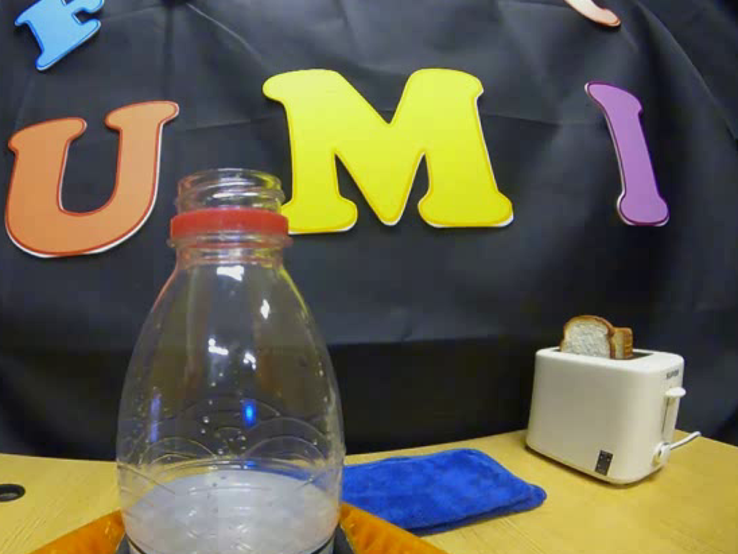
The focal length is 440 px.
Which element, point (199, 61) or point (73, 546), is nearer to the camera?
point (73, 546)

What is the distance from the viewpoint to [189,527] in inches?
2.69

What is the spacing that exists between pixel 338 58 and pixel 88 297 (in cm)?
54.6

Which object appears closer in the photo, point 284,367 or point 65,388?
point 284,367

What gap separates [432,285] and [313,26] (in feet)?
1.665

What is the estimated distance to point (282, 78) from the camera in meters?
0.574

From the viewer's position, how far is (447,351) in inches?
21.69

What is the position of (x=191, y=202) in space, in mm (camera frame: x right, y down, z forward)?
(-38, -20, 89)

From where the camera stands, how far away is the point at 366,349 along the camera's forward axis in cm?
52.4

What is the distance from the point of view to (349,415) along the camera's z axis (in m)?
0.523

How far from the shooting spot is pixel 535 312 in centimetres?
58.6

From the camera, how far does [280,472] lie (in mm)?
79

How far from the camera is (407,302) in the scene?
54.5 cm

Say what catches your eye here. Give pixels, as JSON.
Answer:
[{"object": "clear water bottle", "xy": [229, 403]}]

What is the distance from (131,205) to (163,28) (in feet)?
1.355

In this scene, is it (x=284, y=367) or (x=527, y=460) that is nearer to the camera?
(x=284, y=367)

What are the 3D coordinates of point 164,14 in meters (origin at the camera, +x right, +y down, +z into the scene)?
(-0.314, -0.576, 0.600)

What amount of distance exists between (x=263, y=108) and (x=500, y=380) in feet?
1.781
